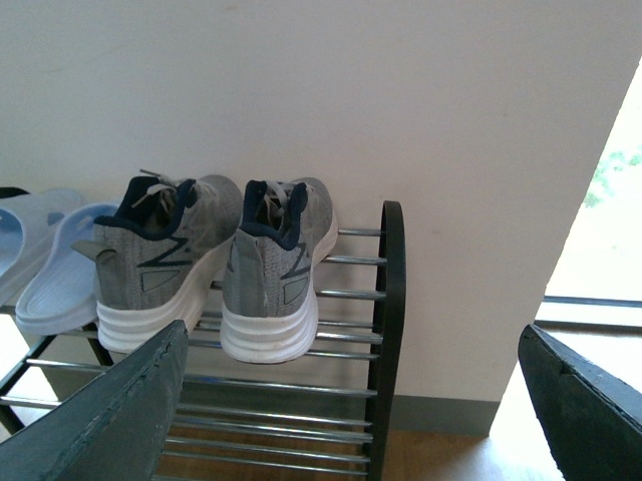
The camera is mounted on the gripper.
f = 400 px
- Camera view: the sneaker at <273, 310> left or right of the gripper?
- To bring the tool in line with the sneaker at <273, 310>, nudge it left.
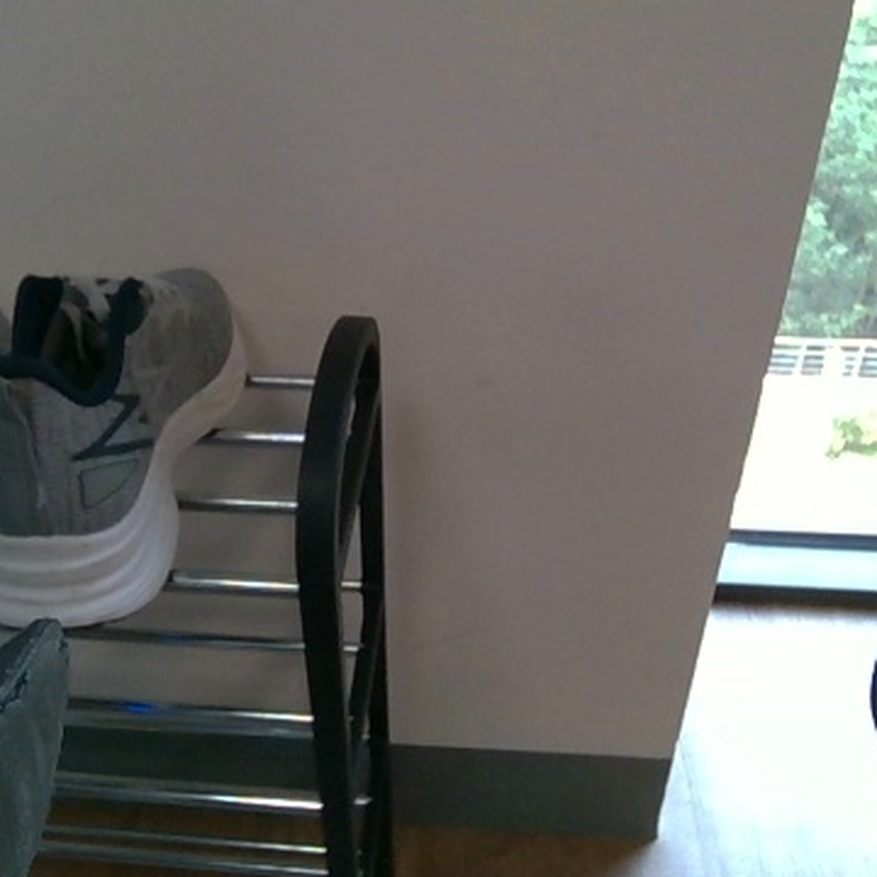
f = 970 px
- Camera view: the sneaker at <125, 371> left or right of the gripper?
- To bring the tool in line with the sneaker at <125, 371>, nudge it left.
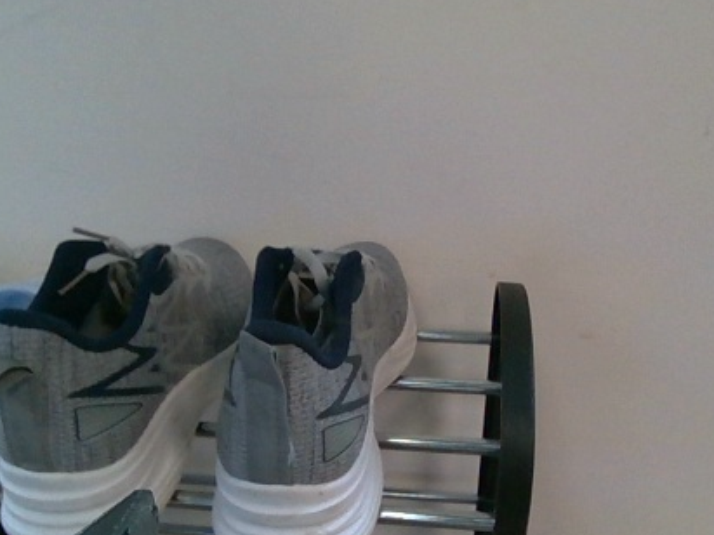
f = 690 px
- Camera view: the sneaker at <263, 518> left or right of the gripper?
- To bring the tool in line with the sneaker at <263, 518>, nudge it left.
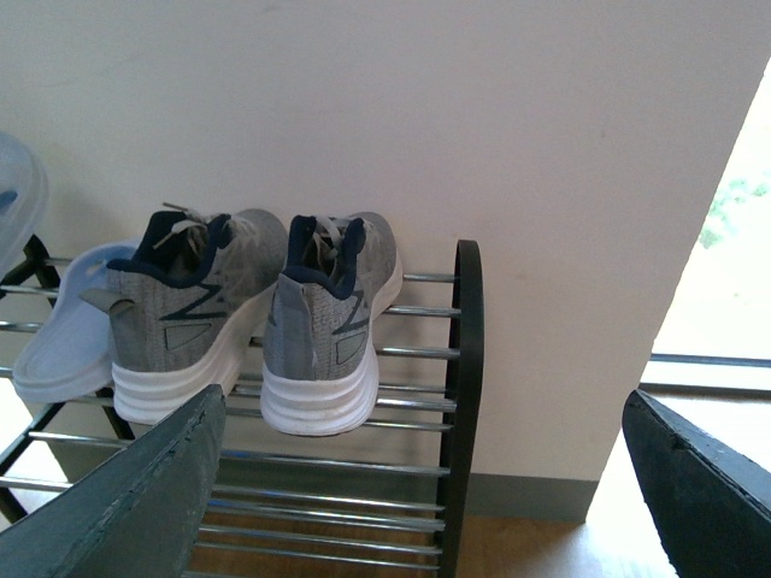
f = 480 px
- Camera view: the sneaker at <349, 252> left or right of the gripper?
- To bring the tool in line with the sneaker at <349, 252>, nudge it left.
